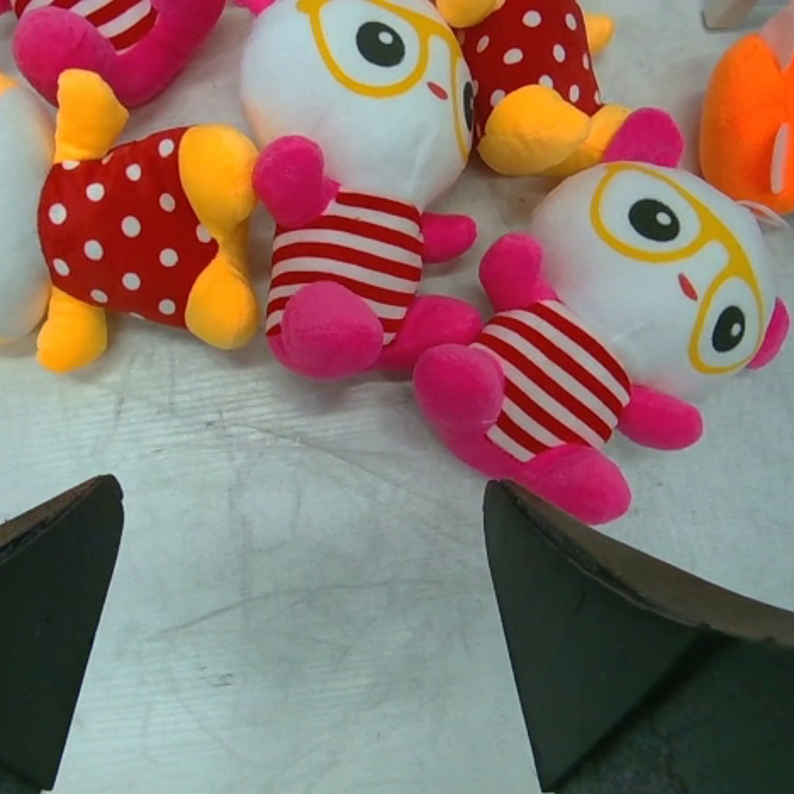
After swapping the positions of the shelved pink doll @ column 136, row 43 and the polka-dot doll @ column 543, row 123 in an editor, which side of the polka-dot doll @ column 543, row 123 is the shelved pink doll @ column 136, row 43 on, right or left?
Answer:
right
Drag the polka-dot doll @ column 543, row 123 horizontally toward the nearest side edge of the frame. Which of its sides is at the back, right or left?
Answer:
left
